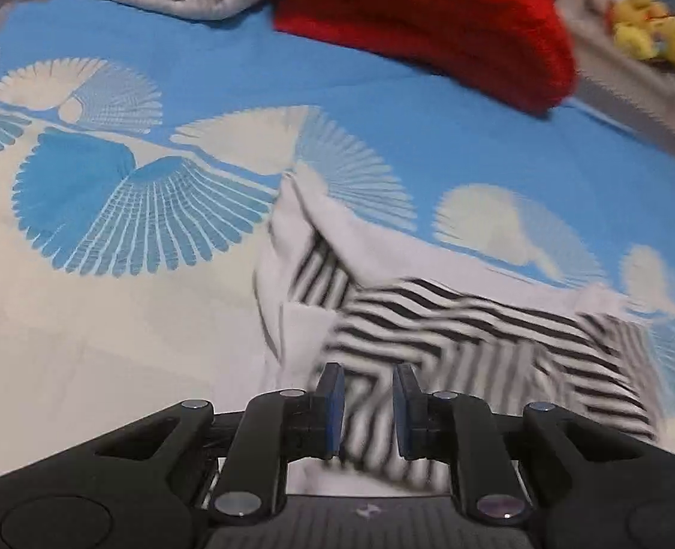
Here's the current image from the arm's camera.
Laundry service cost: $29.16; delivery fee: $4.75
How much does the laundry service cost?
The laundry service costs $29.16.

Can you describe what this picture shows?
A dark gripper reaches over a black-and-white striped garment lying on a blue and cream sheet with a shell-like pattern, with a red fabric item and some small yellow things further back.

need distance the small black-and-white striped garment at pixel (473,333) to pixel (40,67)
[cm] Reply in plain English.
The segment joining the small black-and-white striped garment at pixel (473,333) and pixel (40,67) has a length of 61.2 cm.

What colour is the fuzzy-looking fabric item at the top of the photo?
It is red.

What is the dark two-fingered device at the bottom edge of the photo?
A robotic gripper

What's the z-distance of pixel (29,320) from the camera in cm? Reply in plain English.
The z-distance from the camera to pixel (29,320) is 27.9 cm.

